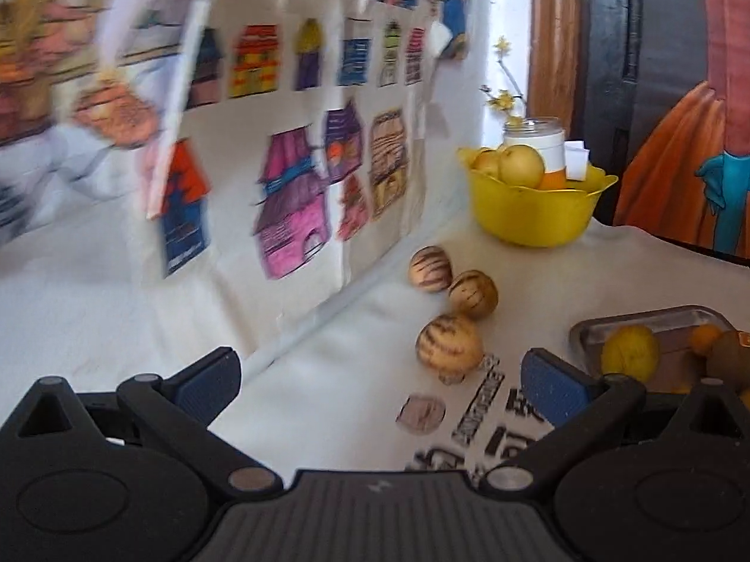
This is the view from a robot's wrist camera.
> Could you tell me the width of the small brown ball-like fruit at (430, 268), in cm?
4.4 cm
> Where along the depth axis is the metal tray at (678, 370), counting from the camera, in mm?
328 mm
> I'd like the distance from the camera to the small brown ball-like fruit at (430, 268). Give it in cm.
44.1 cm
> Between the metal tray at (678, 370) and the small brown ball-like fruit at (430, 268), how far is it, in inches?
10.6 in
